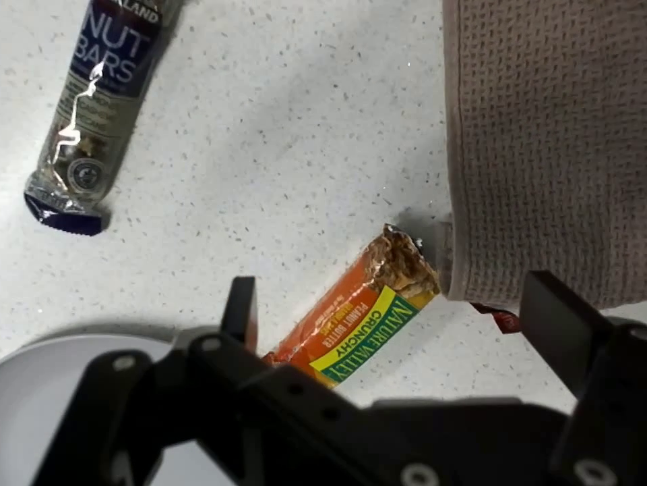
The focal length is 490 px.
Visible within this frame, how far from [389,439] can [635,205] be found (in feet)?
0.65

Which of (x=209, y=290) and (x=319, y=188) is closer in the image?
(x=319, y=188)

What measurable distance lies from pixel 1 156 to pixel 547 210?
28.8cm

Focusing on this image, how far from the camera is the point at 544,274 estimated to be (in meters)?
0.15

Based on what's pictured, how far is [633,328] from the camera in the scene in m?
0.12

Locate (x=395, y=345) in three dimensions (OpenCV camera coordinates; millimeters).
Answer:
(45, 64, 310)

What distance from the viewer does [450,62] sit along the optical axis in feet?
0.79

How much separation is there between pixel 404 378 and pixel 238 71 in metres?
0.21

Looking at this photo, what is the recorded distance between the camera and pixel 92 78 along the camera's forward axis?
23.2cm

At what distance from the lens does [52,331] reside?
1.010 feet

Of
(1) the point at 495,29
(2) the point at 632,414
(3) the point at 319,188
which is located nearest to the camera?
(2) the point at 632,414

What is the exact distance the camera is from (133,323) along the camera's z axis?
12.02 inches

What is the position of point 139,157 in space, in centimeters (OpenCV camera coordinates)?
(-10.2, -4.7, 26.5)

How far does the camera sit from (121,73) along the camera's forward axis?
0.23m

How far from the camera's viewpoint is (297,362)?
28.5 centimetres

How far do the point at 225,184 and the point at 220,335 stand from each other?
0.17 meters

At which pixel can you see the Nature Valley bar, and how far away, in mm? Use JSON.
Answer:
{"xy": [356, 316], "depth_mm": 273}

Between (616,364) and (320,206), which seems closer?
(616,364)
